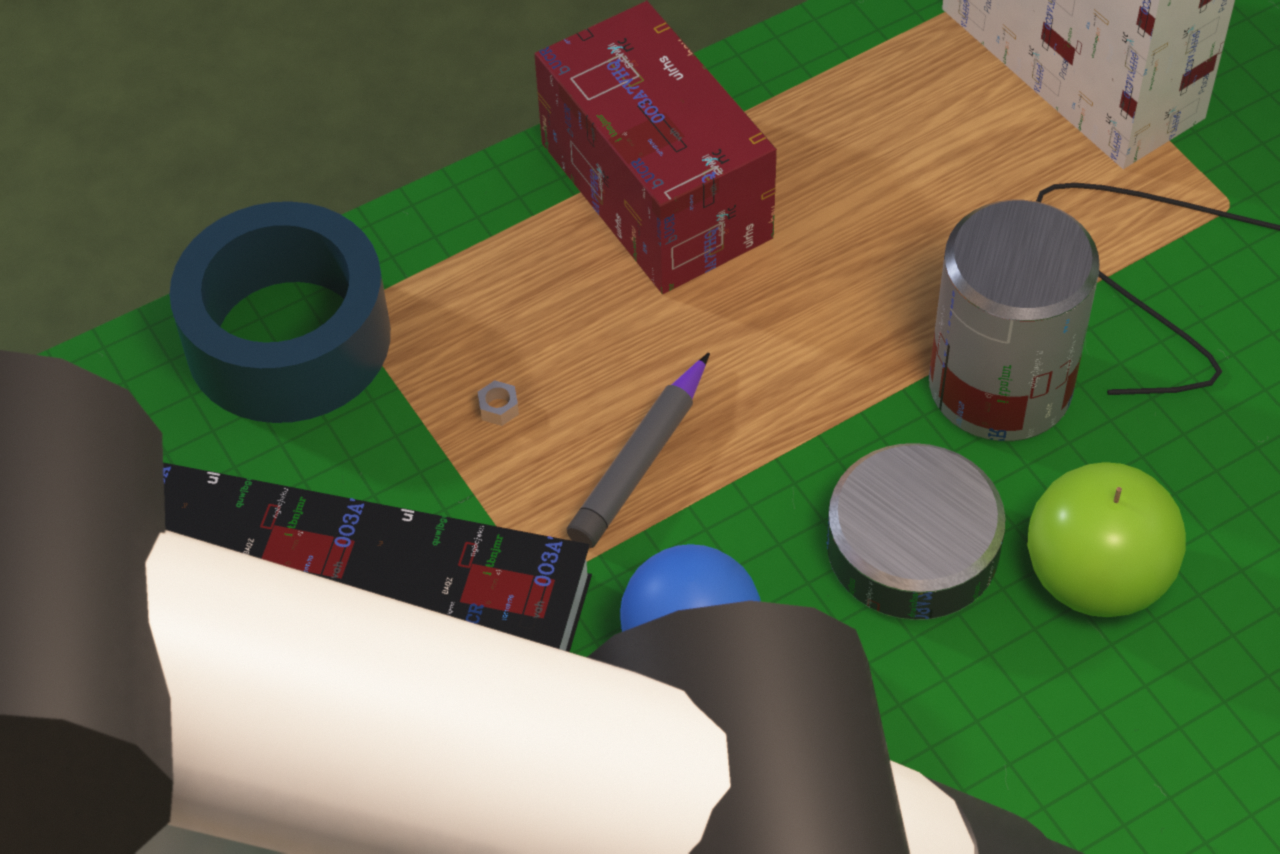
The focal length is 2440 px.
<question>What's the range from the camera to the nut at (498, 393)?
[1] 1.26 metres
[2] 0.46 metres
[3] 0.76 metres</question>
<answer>1</answer>
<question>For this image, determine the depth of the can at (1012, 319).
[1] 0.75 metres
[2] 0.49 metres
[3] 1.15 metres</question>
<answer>3</answer>
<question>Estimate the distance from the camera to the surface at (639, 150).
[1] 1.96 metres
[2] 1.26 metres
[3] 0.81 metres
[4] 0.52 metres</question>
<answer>2</answer>
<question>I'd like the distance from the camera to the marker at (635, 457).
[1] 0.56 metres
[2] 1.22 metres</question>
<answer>2</answer>
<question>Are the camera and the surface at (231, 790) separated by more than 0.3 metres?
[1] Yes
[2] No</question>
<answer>1</answer>
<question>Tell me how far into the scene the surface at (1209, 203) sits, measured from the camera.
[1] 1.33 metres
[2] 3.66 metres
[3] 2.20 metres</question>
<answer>1</answer>
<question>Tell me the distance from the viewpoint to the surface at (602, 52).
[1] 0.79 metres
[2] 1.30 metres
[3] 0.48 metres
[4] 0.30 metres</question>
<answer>2</answer>
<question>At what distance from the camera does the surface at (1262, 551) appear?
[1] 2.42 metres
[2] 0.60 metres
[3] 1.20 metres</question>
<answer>3</answer>
